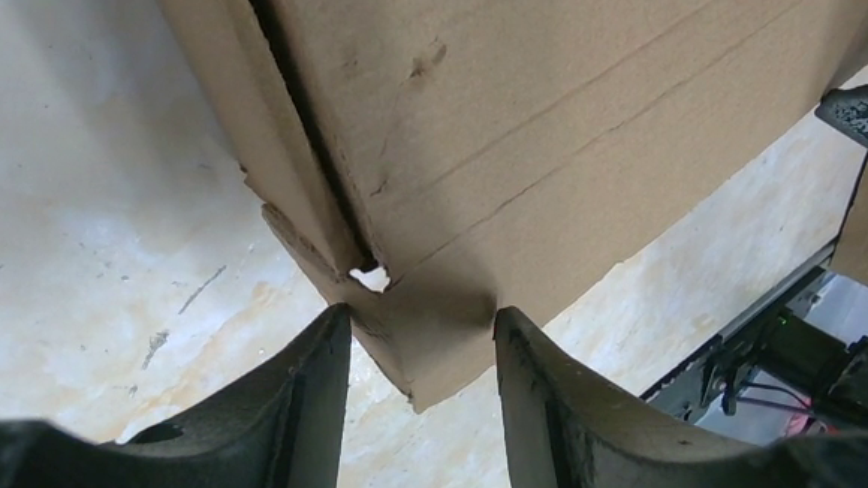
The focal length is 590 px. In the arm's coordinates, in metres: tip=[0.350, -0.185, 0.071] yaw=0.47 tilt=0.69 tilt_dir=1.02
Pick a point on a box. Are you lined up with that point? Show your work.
Box: at (476, 89)
Where the gripper would land, going straight down: (430, 321)
Offset right in the picture ≈ 0.004 m
Offset up in the picture ≈ 0.061 m
Picture right, in the arm's axes = (cos(yaw), sin(yaw)) = (cos(0.47), sin(0.47)) = (0.892, 0.453)
Picture up, in the arm's axes = (-sin(yaw), cos(yaw)) = (-0.453, 0.892)
Move = offset right × picture right + offset up × picture up = 0.004 × (0.892, 0.453) + 0.061 × (-0.453, 0.892) = (-0.024, 0.056) m
Target = tip + move = (0.350, -0.185) + (-0.024, 0.056) = (0.326, -0.129) m
Length of the move = √((-0.024)² + 0.056²) = 0.061 m
Lined up (within 0.02 m)? 0.061 ≥ 0.02, so no
